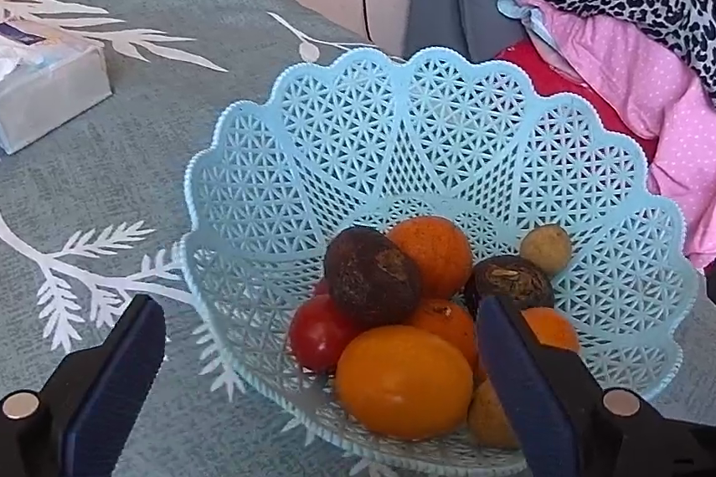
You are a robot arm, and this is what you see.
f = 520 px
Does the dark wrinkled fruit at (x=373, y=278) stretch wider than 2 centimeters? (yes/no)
yes
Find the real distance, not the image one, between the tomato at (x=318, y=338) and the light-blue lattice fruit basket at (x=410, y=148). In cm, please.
About 13.8 centimeters, straight-line.
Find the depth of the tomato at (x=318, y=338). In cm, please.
That's 17.1 centimeters.
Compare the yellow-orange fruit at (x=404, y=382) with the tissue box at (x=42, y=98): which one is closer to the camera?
It's the yellow-orange fruit.
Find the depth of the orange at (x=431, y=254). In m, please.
Approximately 0.197 meters.
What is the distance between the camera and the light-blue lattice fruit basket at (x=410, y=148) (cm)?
28.0 centimeters.
